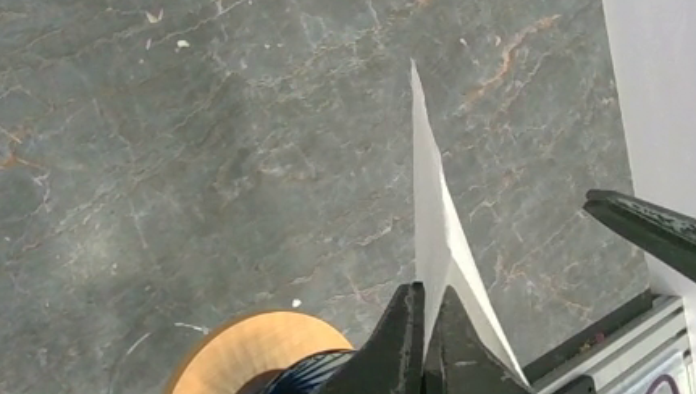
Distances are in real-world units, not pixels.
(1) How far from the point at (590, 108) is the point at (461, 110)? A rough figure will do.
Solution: Going straight from the point at (461, 110) to the point at (590, 108) covers 8 inches.
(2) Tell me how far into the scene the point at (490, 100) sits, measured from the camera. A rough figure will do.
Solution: The camera's distance to the point at (490, 100) comes out to 26 inches.
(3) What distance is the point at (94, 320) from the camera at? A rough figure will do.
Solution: The picture puts the point at (94, 320) at a depth of 18 inches.
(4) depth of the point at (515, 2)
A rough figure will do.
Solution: The point at (515, 2) appears at a camera distance of 27 inches.
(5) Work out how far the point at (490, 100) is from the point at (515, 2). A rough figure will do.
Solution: A straight line from the point at (490, 100) to the point at (515, 2) would be 4 inches long.
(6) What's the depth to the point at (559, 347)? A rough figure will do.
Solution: The range from the camera to the point at (559, 347) is 28 inches.
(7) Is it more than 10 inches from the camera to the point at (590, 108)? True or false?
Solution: true
